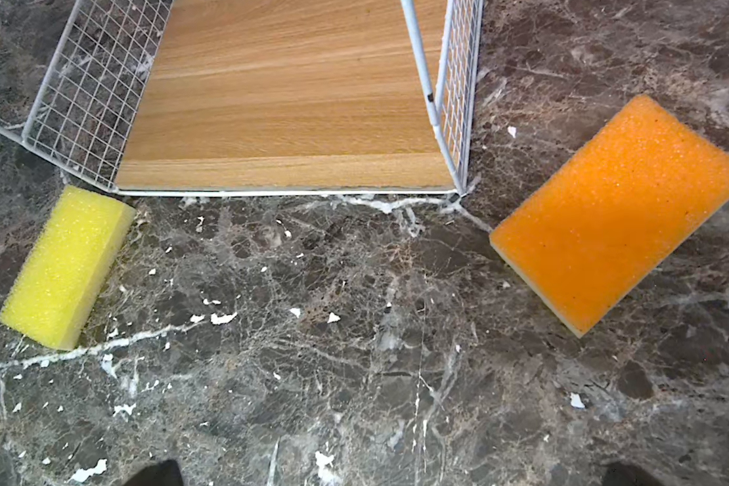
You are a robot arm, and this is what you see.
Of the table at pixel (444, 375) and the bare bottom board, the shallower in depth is the table.
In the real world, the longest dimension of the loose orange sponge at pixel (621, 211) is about 11.8 cm.
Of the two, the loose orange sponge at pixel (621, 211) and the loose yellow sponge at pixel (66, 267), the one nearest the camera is the loose orange sponge.
